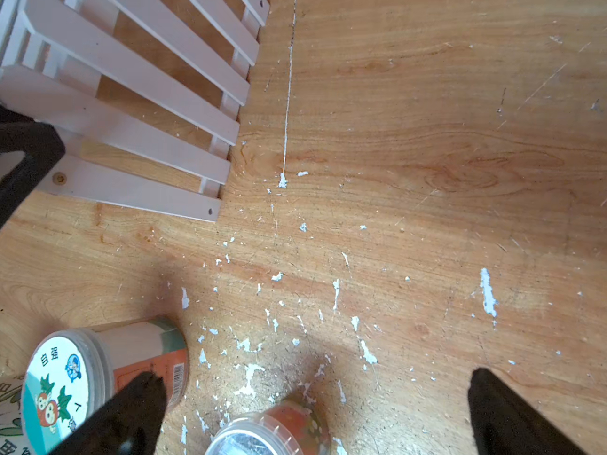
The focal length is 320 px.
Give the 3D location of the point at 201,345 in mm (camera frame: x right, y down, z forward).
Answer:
(-91, 98, 295)

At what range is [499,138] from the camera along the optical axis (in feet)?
0.683

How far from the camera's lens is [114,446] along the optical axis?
0.261 feet

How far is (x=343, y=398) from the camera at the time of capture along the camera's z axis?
235 millimetres

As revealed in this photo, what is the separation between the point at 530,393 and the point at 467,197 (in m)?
0.116

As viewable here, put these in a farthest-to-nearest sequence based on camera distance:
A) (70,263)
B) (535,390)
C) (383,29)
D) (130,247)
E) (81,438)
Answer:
(70,263) → (130,247) → (383,29) → (535,390) → (81,438)

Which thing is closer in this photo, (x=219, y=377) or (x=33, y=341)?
(x=219, y=377)

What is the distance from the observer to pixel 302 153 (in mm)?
273

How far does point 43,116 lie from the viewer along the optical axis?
166 mm

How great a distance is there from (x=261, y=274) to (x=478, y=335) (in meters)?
0.168

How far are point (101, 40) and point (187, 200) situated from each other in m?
0.122

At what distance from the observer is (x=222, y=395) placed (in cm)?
28.0

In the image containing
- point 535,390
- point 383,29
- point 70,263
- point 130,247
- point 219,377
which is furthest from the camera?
point 70,263

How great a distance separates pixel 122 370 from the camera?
0.799 feet

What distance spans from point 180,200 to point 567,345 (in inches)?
11.10

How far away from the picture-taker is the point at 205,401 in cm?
28.6

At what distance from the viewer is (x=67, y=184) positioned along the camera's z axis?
0.188 meters

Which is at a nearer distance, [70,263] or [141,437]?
[141,437]

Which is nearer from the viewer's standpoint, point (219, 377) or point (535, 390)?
point (535, 390)

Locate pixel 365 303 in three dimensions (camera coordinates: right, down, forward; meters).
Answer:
(0.046, 0.052, 0.236)

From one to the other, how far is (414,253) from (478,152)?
7.9 cm

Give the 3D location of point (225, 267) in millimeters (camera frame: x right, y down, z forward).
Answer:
(-70, 33, 294)

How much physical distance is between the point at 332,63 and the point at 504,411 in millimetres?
261
